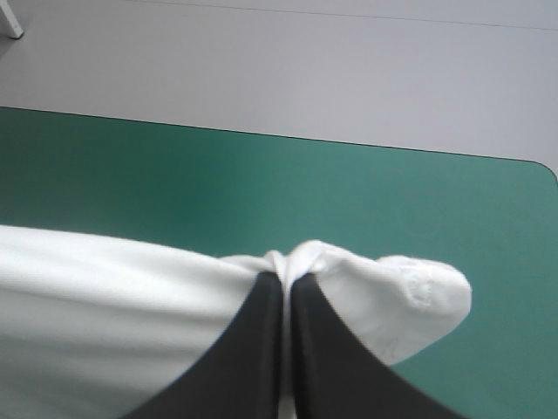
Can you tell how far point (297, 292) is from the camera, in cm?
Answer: 10.4 centimetres
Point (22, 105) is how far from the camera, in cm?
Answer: 74.5 centimetres
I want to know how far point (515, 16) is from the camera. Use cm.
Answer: 92.3 centimetres
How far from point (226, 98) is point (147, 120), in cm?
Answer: 14.0 centimetres
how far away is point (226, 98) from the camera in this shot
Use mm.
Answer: 761 millimetres
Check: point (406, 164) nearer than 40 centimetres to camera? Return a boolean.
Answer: false
